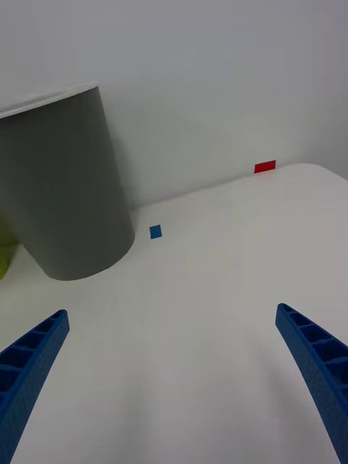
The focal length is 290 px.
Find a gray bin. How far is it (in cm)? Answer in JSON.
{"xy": [65, 196], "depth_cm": 33.9}
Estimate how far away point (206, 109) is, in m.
0.485
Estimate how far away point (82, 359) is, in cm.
29.6
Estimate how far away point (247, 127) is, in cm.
51.7
